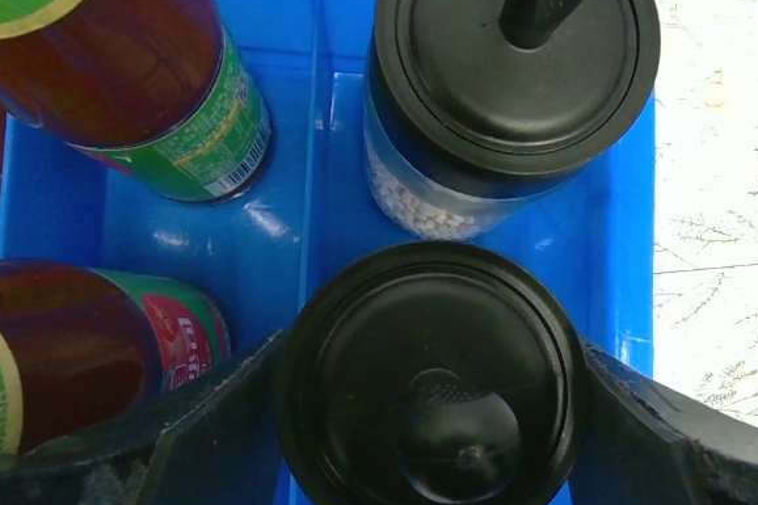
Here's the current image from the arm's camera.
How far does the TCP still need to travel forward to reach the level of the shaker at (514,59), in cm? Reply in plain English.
The along-axis distance from the fingertips to the shaker at (514,59) works out to 2.4 cm.
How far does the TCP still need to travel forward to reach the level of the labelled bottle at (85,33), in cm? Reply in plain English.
The along-axis distance from the fingertips to the labelled bottle at (85,33) works out to 1.1 cm.
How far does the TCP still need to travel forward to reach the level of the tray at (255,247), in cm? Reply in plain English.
The along-axis distance from the fingertips to the tray at (255,247) works out to 6.4 cm.
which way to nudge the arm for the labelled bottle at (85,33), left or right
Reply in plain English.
With the gripper as reference, the labelled bottle at (85,33) sits to the left.
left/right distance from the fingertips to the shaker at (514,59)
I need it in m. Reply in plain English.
For the fingers to line up with the shaker at (514,59), the hand should shift 0.019 m right.
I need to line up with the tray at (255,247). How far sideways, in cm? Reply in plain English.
Measured left/right from the fingertips, the tray at (255,247) sits 6.4 cm left.
